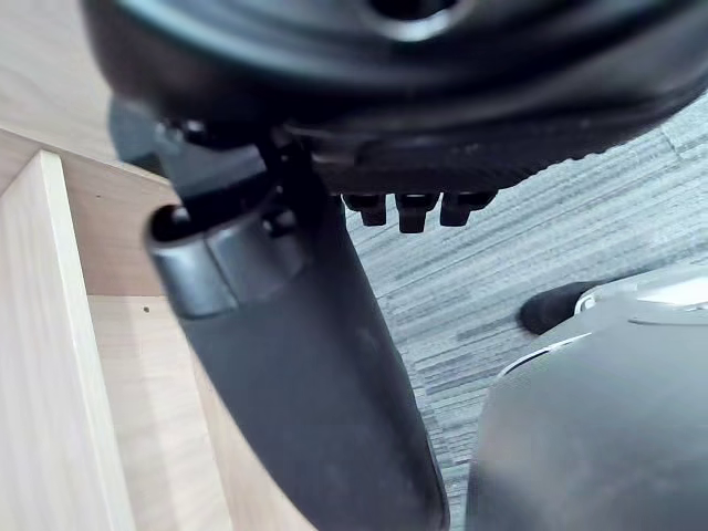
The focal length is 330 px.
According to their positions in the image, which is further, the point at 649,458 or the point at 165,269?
the point at 649,458

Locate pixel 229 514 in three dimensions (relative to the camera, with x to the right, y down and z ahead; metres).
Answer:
(-0.269, 0.504, 0.676)

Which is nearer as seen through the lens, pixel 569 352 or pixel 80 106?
pixel 569 352

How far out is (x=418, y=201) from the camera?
113mm

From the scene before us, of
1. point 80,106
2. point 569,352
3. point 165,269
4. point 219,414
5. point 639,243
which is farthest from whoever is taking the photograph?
point 219,414

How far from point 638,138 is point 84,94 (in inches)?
27.01

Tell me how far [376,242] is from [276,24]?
0.623 meters

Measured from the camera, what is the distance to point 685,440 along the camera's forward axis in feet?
0.235

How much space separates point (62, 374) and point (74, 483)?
88mm

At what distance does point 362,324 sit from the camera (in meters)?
0.066

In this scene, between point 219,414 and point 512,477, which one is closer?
point 512,477

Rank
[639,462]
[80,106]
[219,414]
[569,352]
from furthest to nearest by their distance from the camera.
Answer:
[219,414]
[80,106]
[569,352]
[639,462]

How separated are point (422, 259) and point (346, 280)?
56.9 centimetres

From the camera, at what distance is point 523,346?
0.545 m

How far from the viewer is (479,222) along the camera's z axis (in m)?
0.581

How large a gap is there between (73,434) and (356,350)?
33.3 cm

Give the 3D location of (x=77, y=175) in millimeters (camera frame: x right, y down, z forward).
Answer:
(-294, -96, 344)

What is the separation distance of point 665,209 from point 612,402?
547 millimetres

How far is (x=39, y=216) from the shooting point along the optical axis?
30.2cm

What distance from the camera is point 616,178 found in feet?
1.653

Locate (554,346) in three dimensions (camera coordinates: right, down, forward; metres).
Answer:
(0.083, 0.034, 0.143)

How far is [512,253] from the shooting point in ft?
1.828

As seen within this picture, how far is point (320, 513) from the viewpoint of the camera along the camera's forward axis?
0.071m
